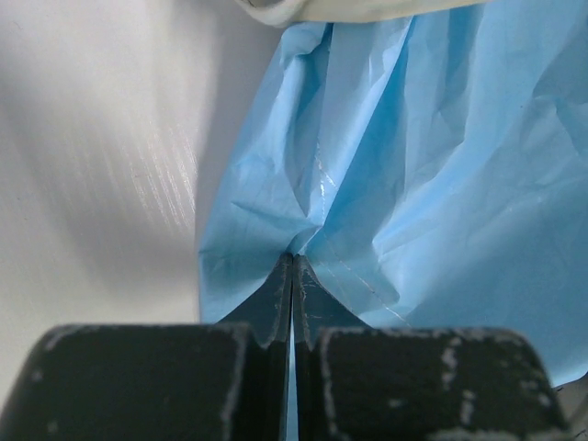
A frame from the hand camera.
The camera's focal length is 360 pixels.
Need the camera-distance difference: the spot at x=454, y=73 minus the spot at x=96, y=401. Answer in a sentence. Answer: Behind the spot at x=96, y=401, at a greater camera distance, sits the spot at x=454, y=73, by 100 mm.
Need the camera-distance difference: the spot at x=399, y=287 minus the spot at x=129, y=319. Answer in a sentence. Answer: Behind the spot at x=129, y=319, at a greater camera distance, sits the spot at x=399, y=287, by 27 mm.
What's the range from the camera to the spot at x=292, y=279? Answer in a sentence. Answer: The spot at x=292, y=279 has a depth from the camera of 117 mm.
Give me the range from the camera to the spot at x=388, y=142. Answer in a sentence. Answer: From the viewpoint of this photo, the spot at x=388, y=142 is 135 mm away.
